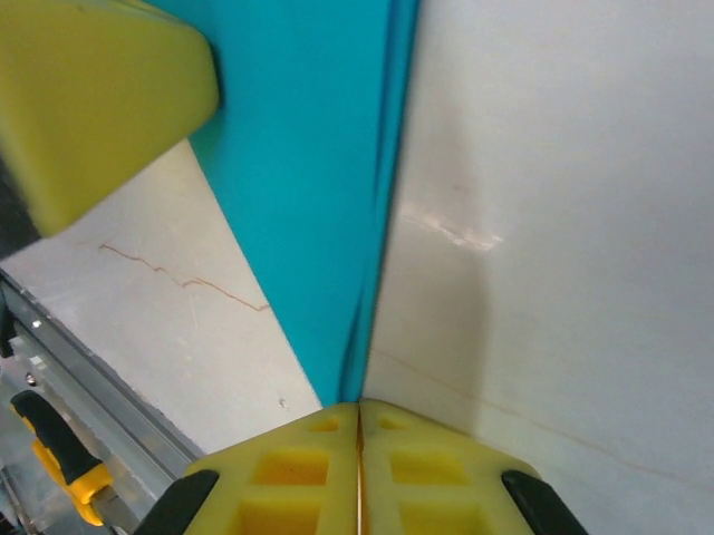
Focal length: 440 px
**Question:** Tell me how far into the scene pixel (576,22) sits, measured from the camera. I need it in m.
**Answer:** 0.047

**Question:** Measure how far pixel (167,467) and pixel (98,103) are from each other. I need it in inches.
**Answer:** 6.3

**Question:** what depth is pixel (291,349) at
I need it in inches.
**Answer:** 4.0

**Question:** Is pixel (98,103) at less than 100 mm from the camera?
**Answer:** Yes

